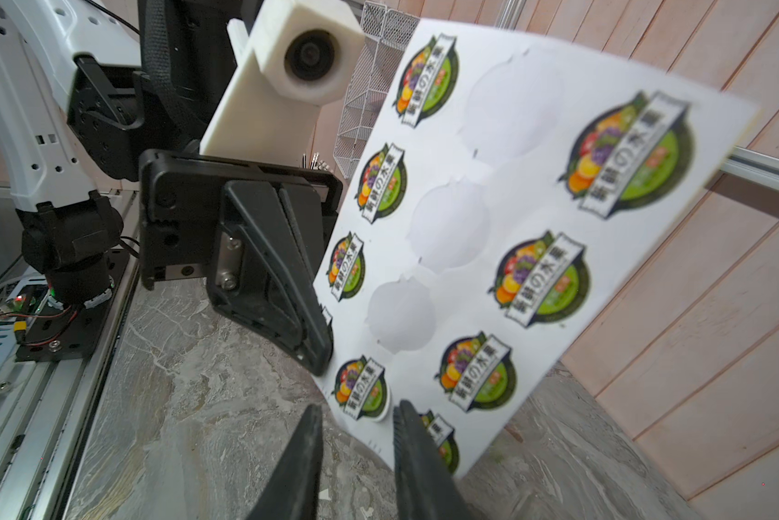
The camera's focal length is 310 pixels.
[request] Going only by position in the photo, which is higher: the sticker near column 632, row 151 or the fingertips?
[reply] The sticker near column 632, row 151 is higher in the photo.
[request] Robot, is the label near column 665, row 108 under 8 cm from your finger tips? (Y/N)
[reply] N
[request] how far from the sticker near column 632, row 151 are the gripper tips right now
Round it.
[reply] 9 cm, roughly.
